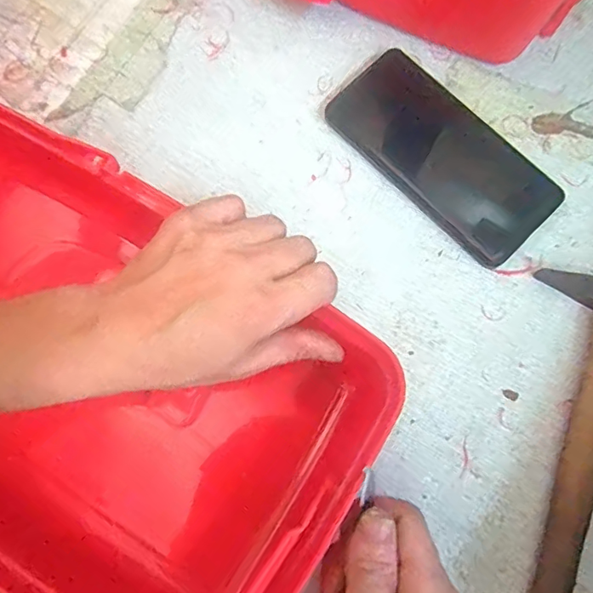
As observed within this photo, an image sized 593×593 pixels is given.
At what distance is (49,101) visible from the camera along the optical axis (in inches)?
14.87

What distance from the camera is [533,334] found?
0.34m

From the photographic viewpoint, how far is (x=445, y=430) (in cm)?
32.7

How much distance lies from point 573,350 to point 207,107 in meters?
0.31

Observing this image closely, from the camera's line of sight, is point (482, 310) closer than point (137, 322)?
No

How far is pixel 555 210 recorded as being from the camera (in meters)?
0.35

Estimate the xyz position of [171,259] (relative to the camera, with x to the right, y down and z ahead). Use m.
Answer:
(-0.061, -0.018, 0.247)

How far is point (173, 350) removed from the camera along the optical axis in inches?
9.61

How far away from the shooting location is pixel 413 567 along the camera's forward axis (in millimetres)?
238

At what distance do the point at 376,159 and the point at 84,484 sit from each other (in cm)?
28.2

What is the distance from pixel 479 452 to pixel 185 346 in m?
0.20

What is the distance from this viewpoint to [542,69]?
37.3 cm

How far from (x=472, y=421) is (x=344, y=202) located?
0.17 metres

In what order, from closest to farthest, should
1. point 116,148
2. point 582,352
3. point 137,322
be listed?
point 137,322 → point 582,352 → point 116,148

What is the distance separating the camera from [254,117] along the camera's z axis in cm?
37.2

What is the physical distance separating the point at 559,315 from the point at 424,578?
0.631 feet

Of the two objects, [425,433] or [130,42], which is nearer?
[425,433]

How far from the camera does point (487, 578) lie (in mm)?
308

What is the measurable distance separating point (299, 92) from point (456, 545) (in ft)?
1.07

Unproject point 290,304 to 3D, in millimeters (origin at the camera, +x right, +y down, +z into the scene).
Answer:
(-3, 4, 247)

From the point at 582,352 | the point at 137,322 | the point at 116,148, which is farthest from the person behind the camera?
the point at 116,148

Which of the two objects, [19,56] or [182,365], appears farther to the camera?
[19,56]

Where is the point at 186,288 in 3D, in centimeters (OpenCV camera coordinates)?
(-5.2, -0.4, 24.3)
